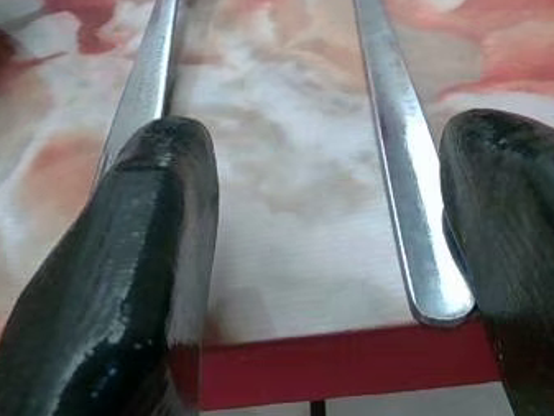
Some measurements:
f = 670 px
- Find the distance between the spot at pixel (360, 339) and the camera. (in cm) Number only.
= 9.8
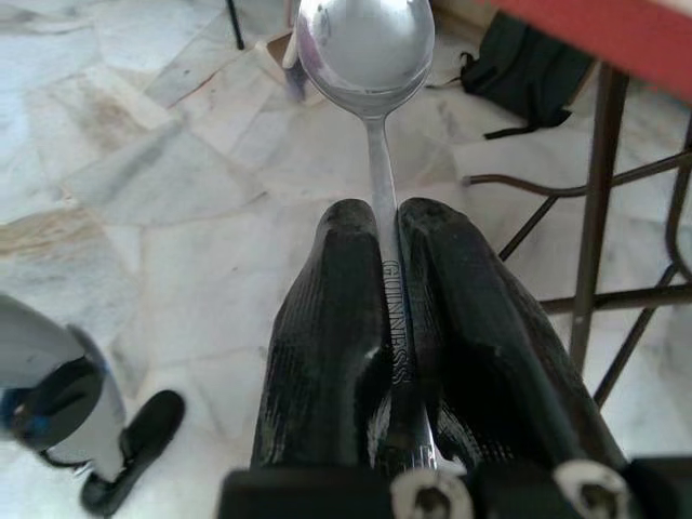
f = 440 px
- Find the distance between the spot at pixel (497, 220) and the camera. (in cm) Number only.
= 102.1
